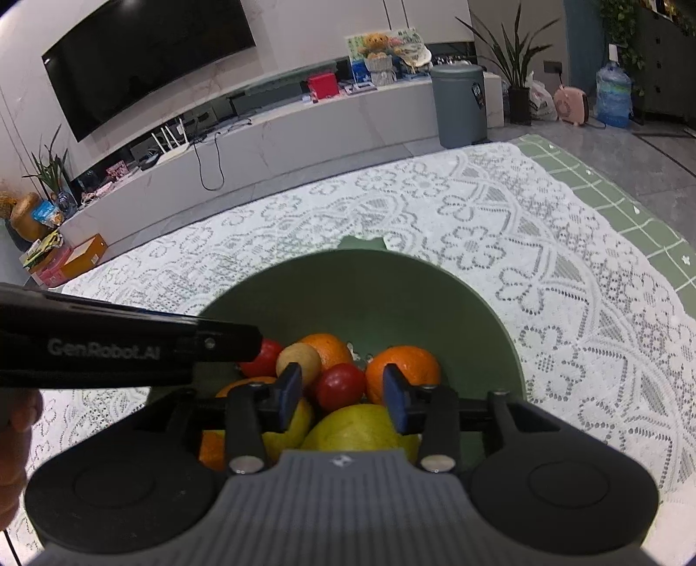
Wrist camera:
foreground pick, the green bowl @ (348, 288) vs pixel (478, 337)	pixel (478, 337)
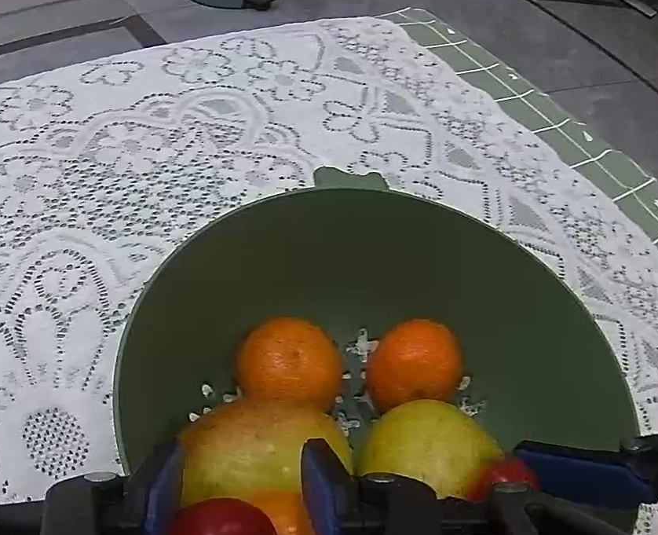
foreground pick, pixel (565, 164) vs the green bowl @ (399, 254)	the green bowl @ (399, 254)
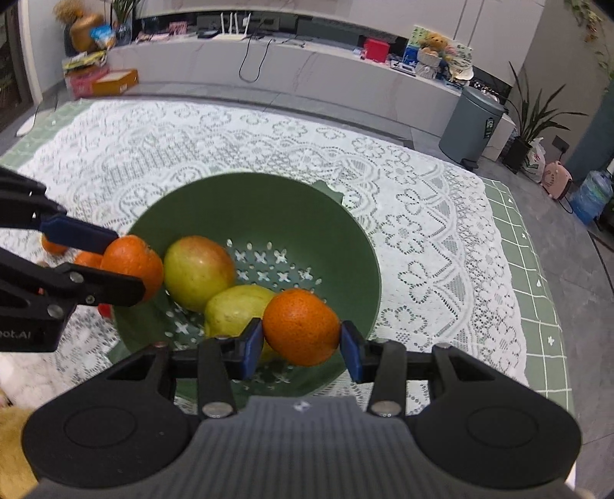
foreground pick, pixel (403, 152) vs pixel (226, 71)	pixel (403, 152)
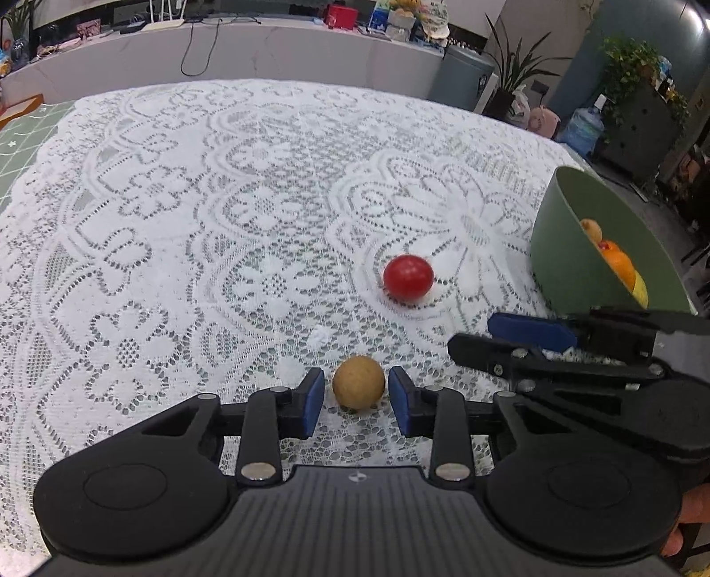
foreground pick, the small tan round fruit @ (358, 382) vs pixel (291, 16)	the small tan round fruit @ (358, 382)
